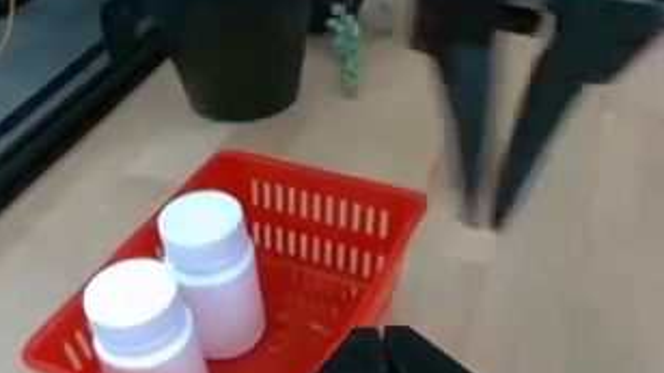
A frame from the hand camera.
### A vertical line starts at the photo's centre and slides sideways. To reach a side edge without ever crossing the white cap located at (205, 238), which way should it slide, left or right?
Right.

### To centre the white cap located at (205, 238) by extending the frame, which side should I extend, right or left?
Left.

